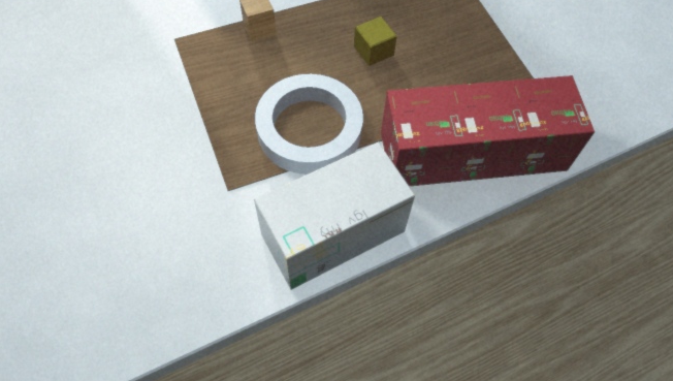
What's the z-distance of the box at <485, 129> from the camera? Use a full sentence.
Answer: The depth of the box at <485, 129> is 549 millimetres.
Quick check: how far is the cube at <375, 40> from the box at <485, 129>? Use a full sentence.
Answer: The cube at <375, 40> and the box at <485, 129> are 176 millimetres apart.
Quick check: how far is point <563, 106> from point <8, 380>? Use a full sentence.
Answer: Measured point to point, point <563, 106> and point <8, 380> are 548 millimetres apart.
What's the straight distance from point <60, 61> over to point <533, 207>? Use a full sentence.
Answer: The real-world distance between point <60, 61> and point <533, 207> is approximately 1172 millimetres.
